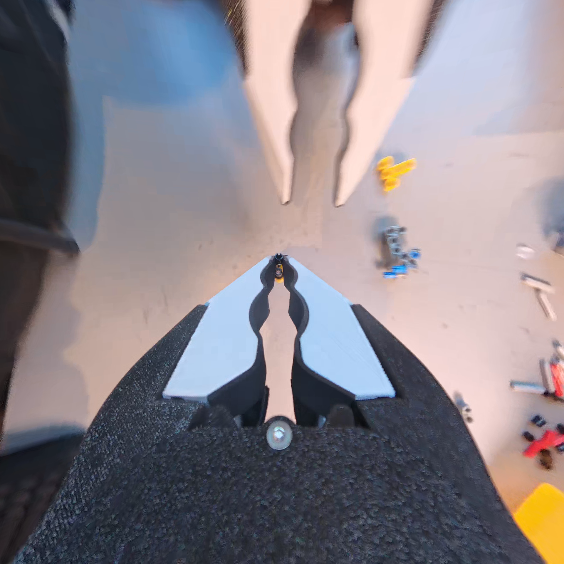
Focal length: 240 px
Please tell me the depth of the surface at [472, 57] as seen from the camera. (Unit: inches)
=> 7.1
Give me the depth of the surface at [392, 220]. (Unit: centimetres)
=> 19.1
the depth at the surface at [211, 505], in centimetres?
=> 4.2
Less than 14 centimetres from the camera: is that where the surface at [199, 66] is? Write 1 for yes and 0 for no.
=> 0
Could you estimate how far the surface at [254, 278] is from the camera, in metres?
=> 0.112
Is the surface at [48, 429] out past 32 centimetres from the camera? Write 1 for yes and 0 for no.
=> 0
